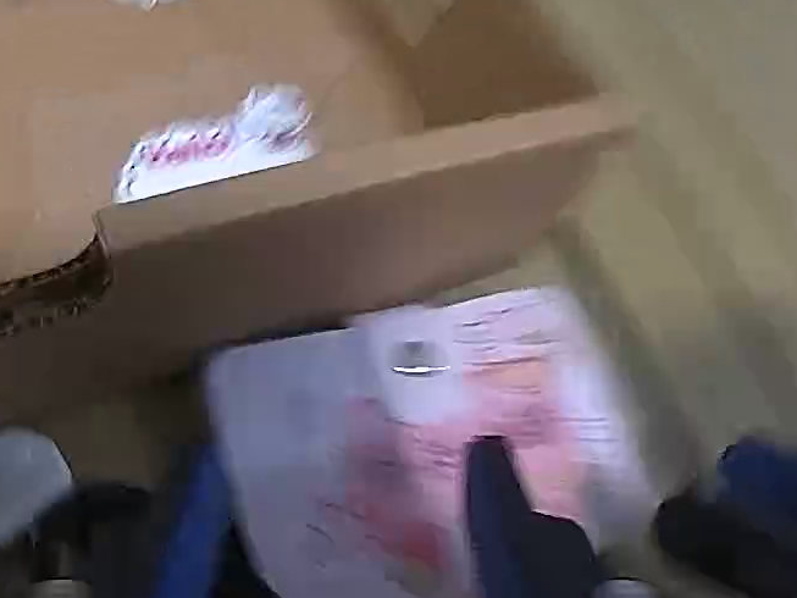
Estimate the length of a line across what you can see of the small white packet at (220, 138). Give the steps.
Physical span ≈ 6.0 cm
Edges: (123, 163), (311, 116)
Span in the image = sqrt((311 - 123)^2 + (163 - 116)^2) = 194 px
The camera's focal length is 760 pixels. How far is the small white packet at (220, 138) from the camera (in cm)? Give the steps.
Distance from the camera = focal length * physical span / span in the image = 760 * 6.0 / 194 = 23.5 cm
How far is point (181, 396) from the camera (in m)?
0.183
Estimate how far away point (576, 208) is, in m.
0.253
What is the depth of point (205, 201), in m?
0.129
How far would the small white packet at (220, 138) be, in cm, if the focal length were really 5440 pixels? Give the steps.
Distance from the camera = focal length * physical span / span in the image = 5440 * 6.0 / 194 = 168.2 cm
